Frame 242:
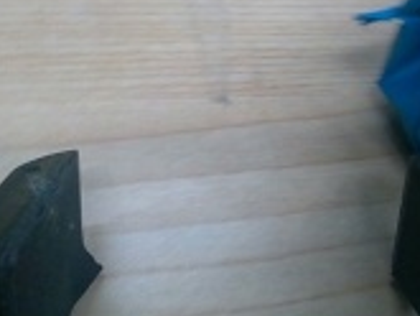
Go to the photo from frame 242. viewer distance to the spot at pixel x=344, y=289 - 10.5 cm.
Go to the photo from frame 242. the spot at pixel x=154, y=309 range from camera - 10.1 cm.
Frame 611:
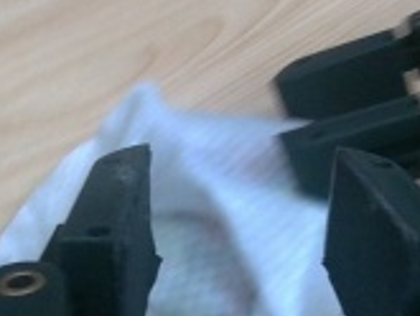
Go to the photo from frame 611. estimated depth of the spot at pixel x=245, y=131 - 17.0 cm.
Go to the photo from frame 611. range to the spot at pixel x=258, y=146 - 16.6 cm.
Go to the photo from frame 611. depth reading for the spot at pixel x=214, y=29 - 29.1 cm.
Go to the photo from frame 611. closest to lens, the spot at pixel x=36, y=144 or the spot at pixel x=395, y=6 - The spot at pixel x=36, y=144.
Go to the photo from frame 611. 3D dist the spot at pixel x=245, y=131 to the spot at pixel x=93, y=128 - 9.3 cm.
